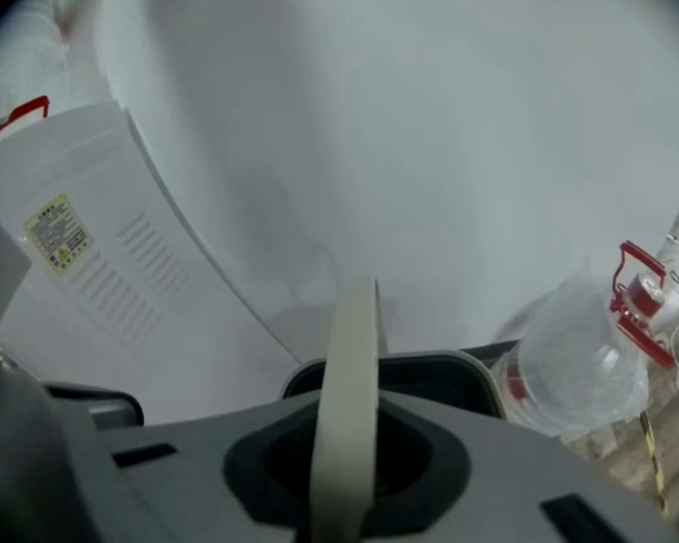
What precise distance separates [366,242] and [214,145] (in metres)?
0.241

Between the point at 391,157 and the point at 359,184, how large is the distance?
4.9cm

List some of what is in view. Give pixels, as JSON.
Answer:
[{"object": "handle", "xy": [350, 377]}]

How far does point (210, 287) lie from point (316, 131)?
0.298 metres

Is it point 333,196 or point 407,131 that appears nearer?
point 407,131

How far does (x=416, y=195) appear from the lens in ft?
0.759

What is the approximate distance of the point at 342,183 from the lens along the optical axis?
0.760 feet

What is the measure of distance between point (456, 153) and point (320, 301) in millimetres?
325

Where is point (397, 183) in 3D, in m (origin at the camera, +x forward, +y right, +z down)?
(0.225, 0.069, -0.108)

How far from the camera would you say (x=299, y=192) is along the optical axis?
24.2 centimetres

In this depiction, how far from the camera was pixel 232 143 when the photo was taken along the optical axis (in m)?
0.202

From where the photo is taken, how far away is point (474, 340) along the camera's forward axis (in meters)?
0.455

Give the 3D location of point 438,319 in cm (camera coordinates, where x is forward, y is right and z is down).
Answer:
(39.8, 22.2, 10.4)

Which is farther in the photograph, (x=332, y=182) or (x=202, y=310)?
(x=202, y=310)

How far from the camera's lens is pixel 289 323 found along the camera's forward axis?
44.2 cm

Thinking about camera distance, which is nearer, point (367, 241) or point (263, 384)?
point (367, 241)

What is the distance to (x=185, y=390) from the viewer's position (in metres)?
0.228

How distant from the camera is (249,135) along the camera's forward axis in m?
0.197
